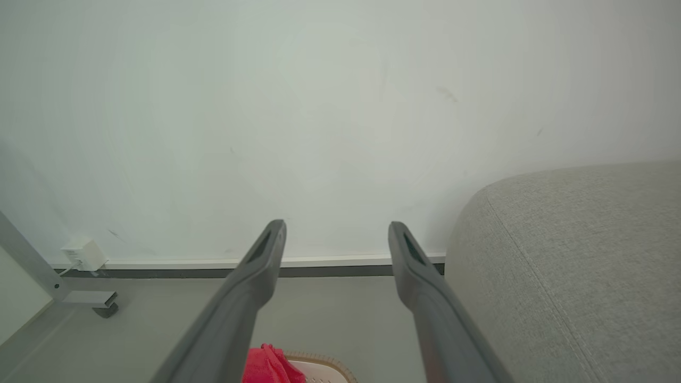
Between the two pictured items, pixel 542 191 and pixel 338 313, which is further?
pixel 338 313

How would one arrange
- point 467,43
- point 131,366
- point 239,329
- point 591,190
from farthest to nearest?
point 131,366, point 467,43, point 591,190, point 239,329

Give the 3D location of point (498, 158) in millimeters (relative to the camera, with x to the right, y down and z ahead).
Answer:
(306, -102, 489)

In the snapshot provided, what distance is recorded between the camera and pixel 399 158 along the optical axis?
515 millimetres

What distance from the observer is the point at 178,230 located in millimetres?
704

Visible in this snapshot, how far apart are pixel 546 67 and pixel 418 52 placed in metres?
0.21

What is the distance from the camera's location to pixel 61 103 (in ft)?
1.75

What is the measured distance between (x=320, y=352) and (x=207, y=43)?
2.077ft

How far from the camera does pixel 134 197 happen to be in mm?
656

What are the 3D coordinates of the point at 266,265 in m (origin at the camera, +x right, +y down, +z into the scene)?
(-0.024, 0.017, 0.085)

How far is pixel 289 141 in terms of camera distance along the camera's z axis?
52.4 centimetres

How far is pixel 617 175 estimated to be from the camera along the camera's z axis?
0.30 meters

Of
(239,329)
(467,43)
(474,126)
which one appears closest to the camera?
(239,329)

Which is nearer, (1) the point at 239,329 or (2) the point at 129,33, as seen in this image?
(1) the point at 239,329

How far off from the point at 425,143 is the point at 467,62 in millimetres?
145

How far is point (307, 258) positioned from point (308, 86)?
1.387 ft

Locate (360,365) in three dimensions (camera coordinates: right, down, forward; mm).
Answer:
(43, 309, 513)

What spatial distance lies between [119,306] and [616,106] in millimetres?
1260

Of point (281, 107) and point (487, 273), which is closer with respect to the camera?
point (487, 273)

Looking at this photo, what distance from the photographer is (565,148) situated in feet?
1.51

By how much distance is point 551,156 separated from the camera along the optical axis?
472 mm

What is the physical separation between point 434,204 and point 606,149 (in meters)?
0.32

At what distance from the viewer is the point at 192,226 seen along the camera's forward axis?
2.258 feet
